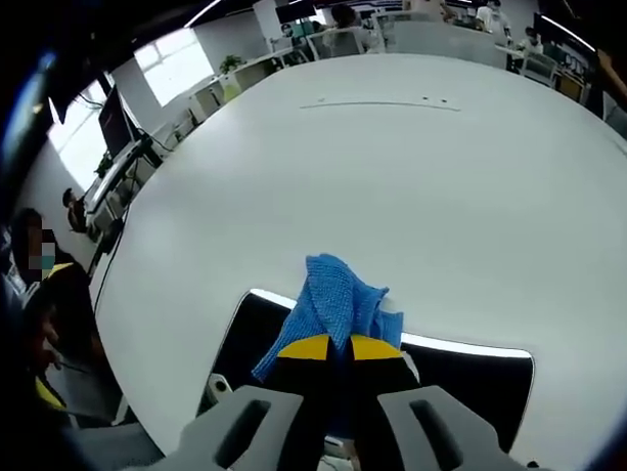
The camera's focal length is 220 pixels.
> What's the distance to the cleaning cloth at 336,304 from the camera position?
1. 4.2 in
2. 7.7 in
1.
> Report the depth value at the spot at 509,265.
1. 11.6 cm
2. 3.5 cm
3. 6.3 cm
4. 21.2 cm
1.
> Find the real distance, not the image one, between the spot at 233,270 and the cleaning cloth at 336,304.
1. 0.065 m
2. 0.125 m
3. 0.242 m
2.
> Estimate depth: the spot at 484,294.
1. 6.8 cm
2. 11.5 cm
2.
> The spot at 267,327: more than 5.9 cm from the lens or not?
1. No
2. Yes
2.
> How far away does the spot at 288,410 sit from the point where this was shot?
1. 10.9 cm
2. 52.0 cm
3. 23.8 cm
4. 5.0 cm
4.
